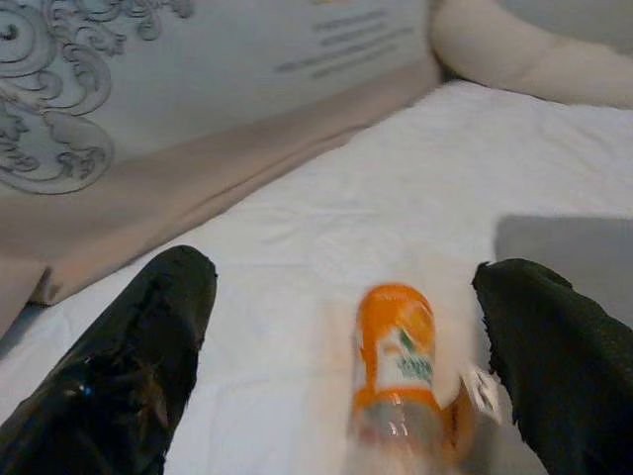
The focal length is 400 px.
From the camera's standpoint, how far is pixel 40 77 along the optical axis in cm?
33.3

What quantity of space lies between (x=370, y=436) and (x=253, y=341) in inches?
4.59

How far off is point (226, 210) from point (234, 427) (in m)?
0.27

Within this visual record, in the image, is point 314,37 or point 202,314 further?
point 314,37

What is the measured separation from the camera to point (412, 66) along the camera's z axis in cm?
89.2

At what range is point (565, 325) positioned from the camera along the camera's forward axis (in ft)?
0.23

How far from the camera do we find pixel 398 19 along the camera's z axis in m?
0.81

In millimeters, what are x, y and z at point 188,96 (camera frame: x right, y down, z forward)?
(-140, -151, 447)

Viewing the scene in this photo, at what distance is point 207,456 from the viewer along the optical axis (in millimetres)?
244

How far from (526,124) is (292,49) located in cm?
46.8

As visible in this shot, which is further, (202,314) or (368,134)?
(368,134)

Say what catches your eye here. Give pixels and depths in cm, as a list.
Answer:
- orange bottle (396, 366): 24.6 cm

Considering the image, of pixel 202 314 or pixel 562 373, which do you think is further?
pixel 202 314

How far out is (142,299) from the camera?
72 mm

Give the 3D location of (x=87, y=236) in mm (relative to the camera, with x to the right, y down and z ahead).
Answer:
(-213, 3, 378)

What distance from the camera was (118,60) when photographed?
1.245 ft

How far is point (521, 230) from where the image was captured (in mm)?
295

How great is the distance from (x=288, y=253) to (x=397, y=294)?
0.15 meters
